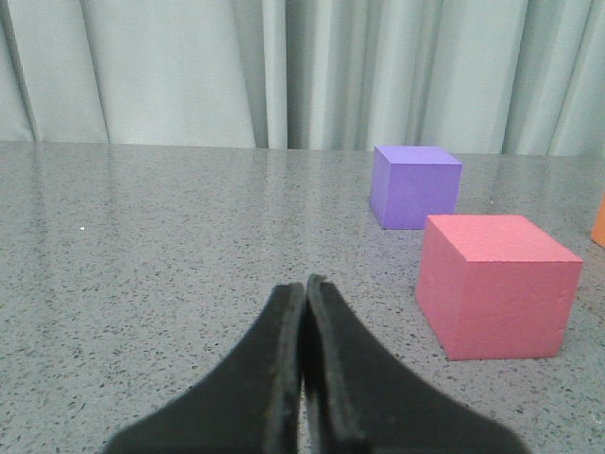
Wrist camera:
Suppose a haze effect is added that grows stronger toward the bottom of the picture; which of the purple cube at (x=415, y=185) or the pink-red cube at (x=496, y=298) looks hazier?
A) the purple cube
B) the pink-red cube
B) the pink-red cube
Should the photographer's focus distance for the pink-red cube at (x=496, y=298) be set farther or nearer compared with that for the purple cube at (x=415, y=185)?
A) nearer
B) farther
A) nearer
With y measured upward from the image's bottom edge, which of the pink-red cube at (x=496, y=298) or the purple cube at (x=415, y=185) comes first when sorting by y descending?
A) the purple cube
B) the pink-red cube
A) the purple cube
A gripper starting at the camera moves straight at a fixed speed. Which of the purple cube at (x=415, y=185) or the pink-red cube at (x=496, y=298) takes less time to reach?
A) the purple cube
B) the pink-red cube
B) the pink-red cube
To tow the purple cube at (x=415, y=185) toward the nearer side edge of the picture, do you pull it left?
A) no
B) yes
A) no
